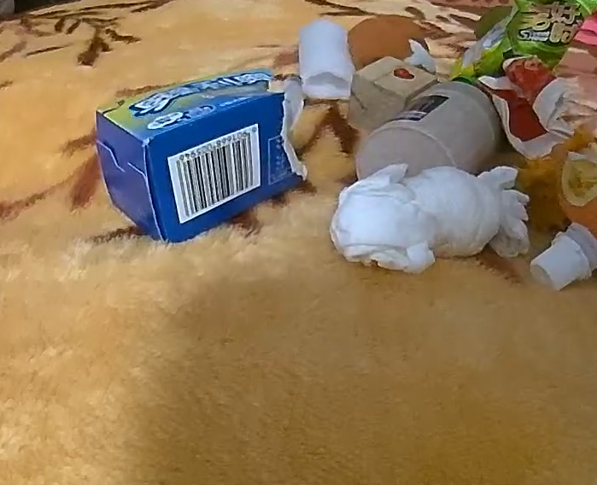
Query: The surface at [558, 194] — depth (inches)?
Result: 7.9 in.
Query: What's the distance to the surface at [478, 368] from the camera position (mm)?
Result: 140 mm.
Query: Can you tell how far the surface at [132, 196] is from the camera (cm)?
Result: 19.8 cm.
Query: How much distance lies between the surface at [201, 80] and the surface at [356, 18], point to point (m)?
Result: 0.294 m.
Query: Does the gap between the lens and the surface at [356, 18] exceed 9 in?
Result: Yes.
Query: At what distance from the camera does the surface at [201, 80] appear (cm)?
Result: 22.4 cm.
